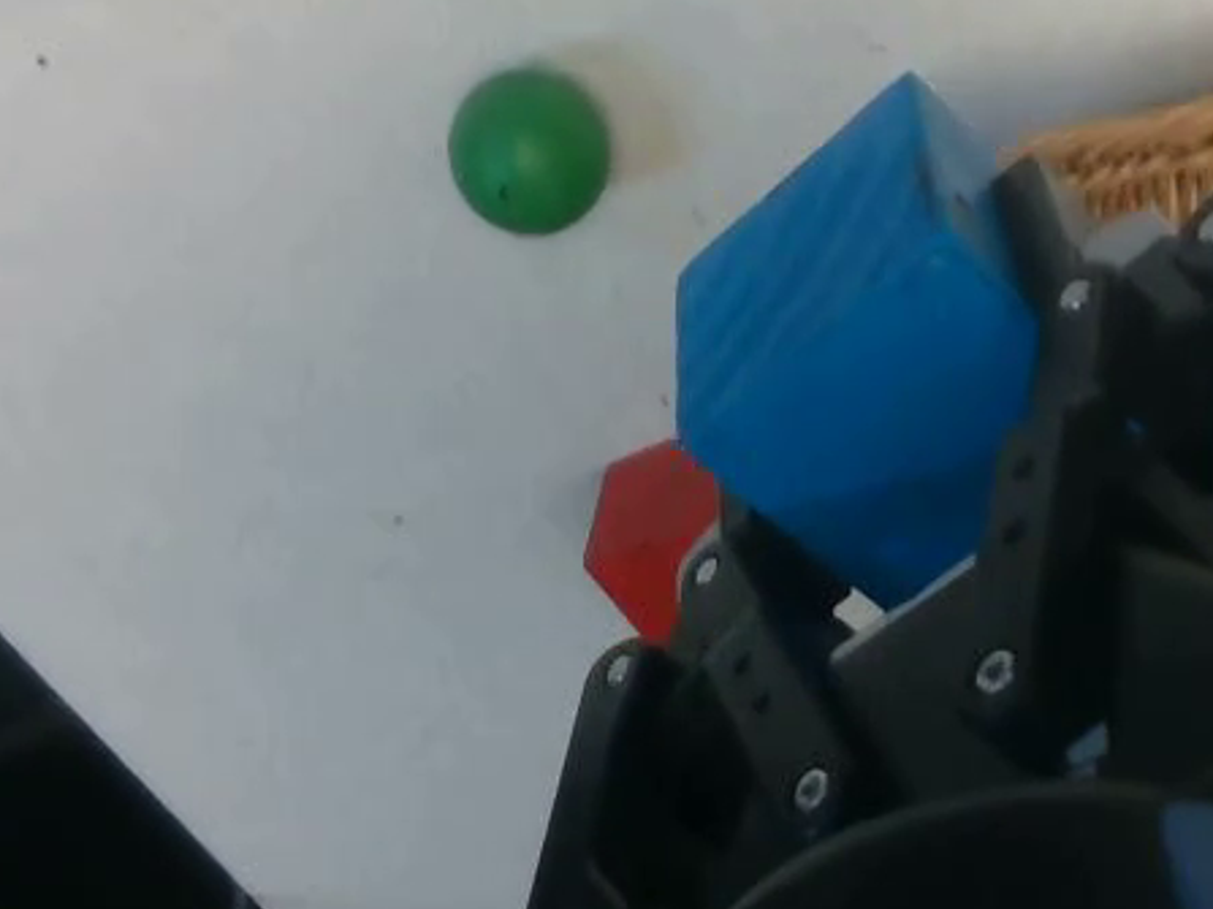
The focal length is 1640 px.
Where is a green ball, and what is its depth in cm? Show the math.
Pixel: (530, 142)
Edge pixels: (529, 69), (529, 231)
Apparent span = 231 − 69 = 162 px
Real span ≈ 4.2 cm
Depth = focal length × real span ÷ apparent span = 1640 × 4.2 ÷ 162 = 42.5 cm
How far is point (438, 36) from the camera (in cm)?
45.1
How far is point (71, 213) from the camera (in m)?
0.504
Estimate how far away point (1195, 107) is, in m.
0.377
